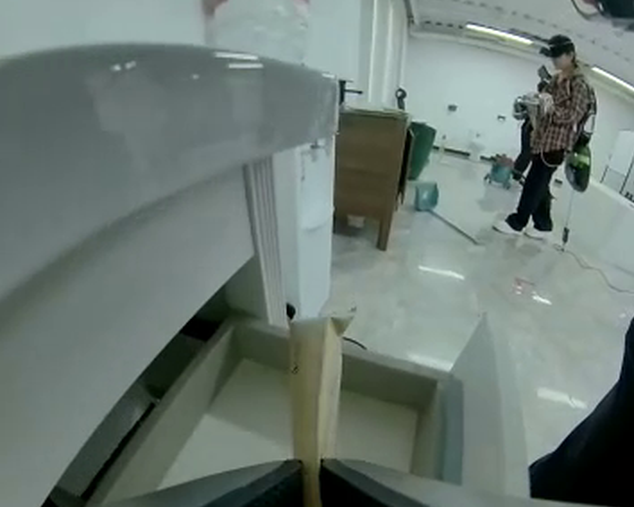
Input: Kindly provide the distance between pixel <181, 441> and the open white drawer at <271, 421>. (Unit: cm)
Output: That's roughly 8.6 centimetres.
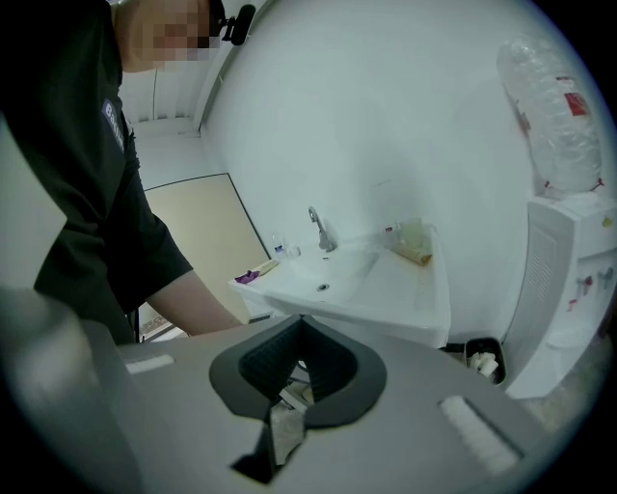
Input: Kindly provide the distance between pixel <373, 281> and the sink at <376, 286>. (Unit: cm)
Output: That's roughly 2.8 centimetres.
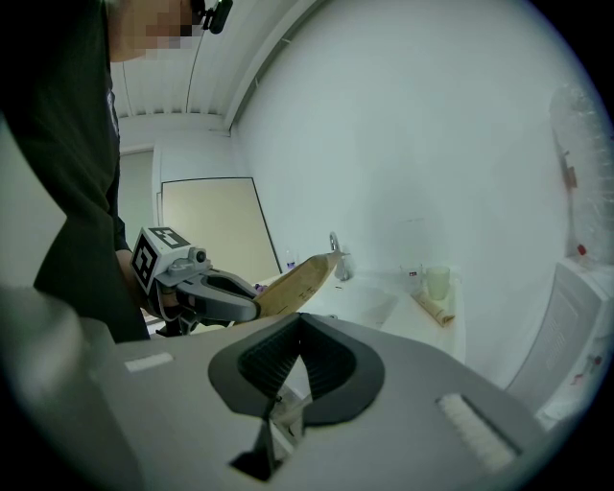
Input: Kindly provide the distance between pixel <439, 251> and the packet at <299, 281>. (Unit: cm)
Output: That's roughly 60.0 centimetres.
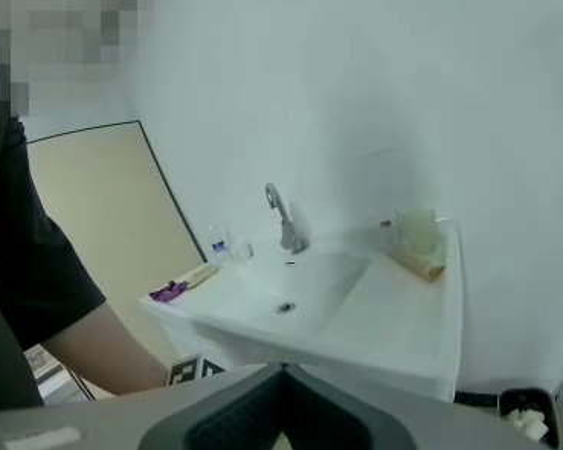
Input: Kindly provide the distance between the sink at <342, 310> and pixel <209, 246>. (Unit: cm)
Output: That's roughly 107.3 centimetres.
